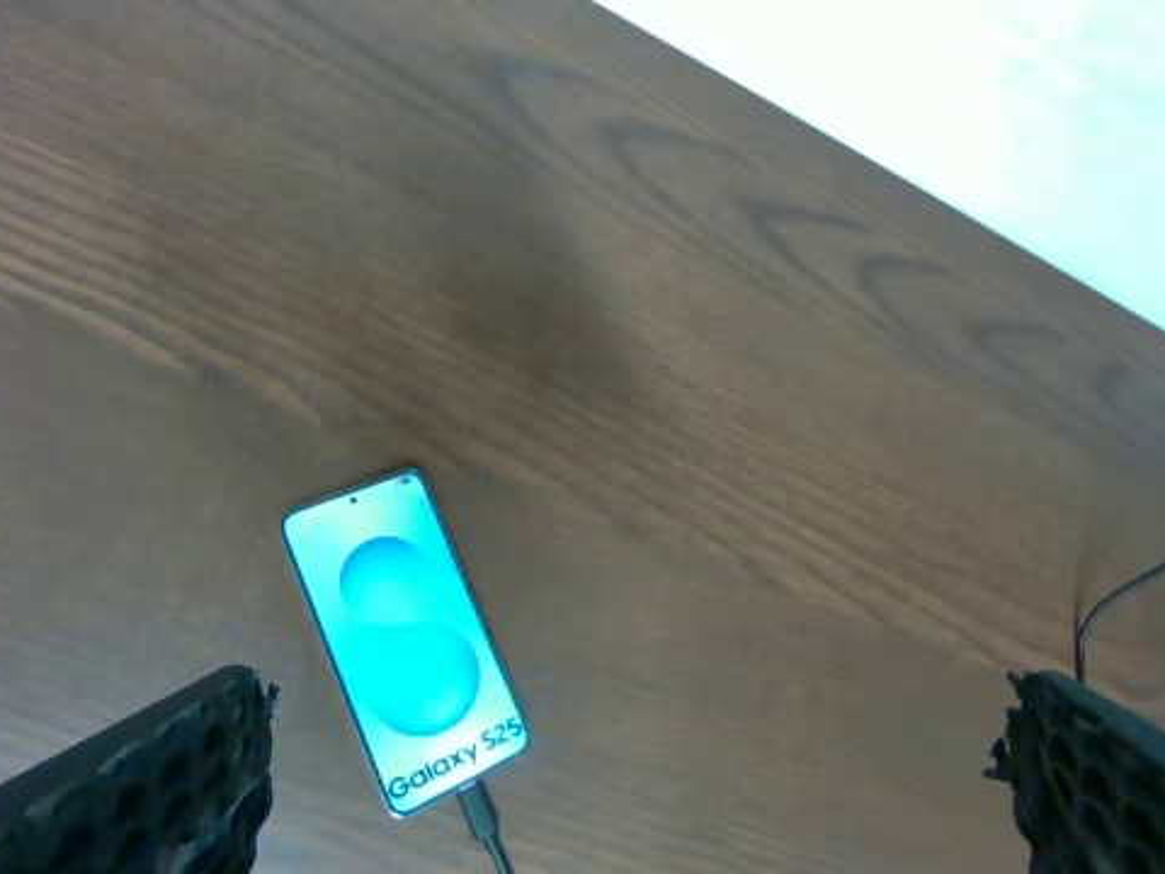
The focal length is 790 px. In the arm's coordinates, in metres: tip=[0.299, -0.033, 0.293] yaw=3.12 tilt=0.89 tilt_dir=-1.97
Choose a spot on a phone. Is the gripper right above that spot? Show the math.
Phone: pixel (379, 571)
Spot straight below the gripper: (355, 723)
Offset right in the picture ≈ 0.003 m
Offset up in the picture ≈ 0.066 m
Picture right, in the arm's axes = (cos(yaw), sin(yaw)) = (cos(3.12), sin(3.12)) = (-1.000, 0.022)
Picture up, in the arm's axes = (-sin(yaw), cos(yaw)) = (-0.022, -1.000)
Move = offset right * picture right + offset up * picture up = 0.003 * (-1.000, 0.022) + 0.066 * (-0.022, -1.000) = (-0.004, -0.066) m
Goal = tip + move = (0.299, -0.033) + (-0.004, -0.066) = (0.295, -0.099) m
Length of the move = sqrt((-0.004)^2 + (-0.066)^2) = 0.066 m
Lined up (within 0.02 m)? 0.066 >= 0.02, so no
